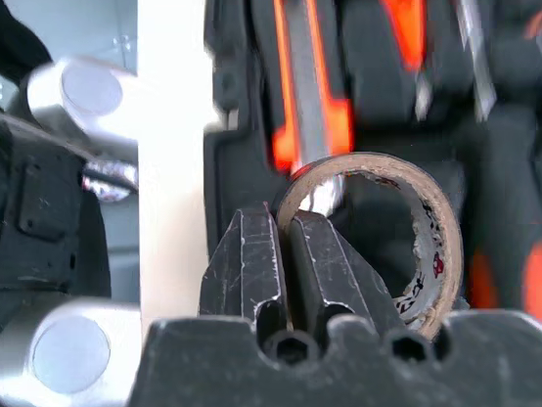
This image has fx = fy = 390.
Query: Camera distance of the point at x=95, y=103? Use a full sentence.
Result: The distance from the camera to the point at x=95, y=103 is 0.352 m.
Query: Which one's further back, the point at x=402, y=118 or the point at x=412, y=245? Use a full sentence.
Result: Of the point at x=402, y=118 and the point at x=412, y=245, the one with the larger depth is the point at x=402, y=118.
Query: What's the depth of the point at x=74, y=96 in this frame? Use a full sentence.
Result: The point at x=74, y=96 lies at roughly 0.340 m from the camera.
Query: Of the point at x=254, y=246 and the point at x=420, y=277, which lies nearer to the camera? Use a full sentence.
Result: Between the point at x=254, y=246 and the point at x=420, y=277, the one more in the foreground is the point at x=254, y=246.
